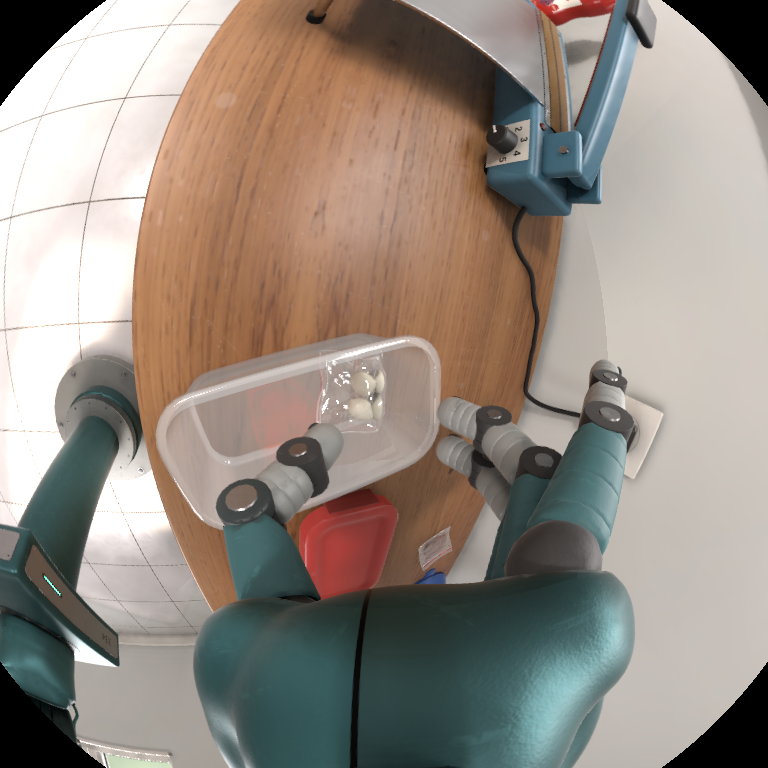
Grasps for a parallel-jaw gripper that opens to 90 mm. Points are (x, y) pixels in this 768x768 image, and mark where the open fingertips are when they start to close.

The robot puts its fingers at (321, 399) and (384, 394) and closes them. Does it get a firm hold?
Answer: Yes

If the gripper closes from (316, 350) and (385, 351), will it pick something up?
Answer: No

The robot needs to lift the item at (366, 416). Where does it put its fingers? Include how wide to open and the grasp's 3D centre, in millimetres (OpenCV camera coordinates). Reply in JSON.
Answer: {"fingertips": [[346, 423], [367, 343]], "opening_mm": 62, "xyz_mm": [-20, 1, 206]}

